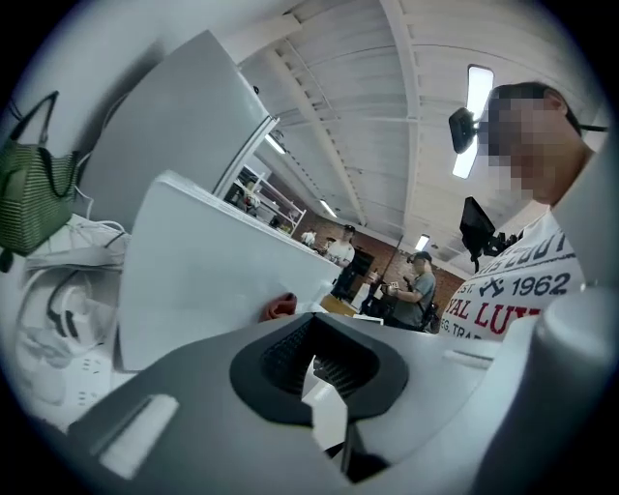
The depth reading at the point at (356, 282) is 4.15 metres.
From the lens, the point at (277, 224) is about 2.92 metres away.
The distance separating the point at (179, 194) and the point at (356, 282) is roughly 4.48 metres.
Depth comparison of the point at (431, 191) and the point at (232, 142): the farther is the point at (431, 191).
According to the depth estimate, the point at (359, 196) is 3.78 metres from the camera.
